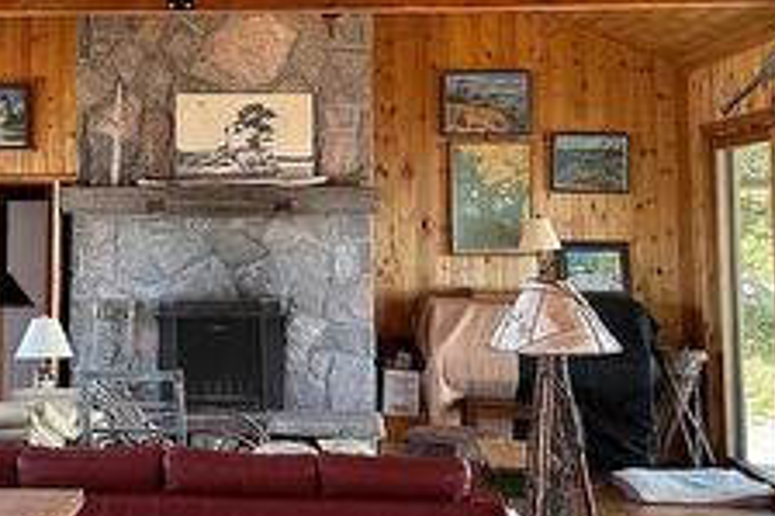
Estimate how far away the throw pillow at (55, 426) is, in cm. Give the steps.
Opposite edges: (28, 427), (84, 426)
Real size ≈ 26.3 cm
Size in pixels = √((84 − 28)² + (427 − 426)²) = 56 px
Focal length ≈ 1140 px
Distance from the camera = focal length × real size / size in pixels = 1140 × 26.3 / 56 = 535.4 cm
